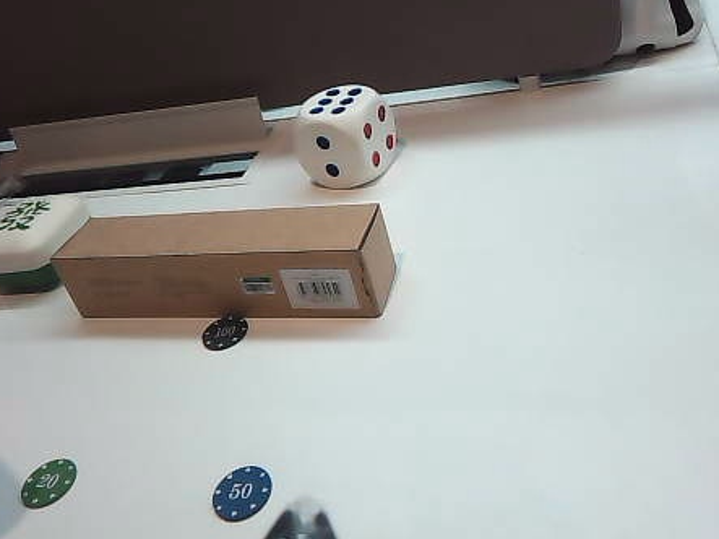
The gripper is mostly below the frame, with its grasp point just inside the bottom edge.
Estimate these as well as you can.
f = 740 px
The blue chip lies to the gripper's left.
Projected onto the approach axis, the distance from the fingertips to the blue chip comes to 24.9 cm.
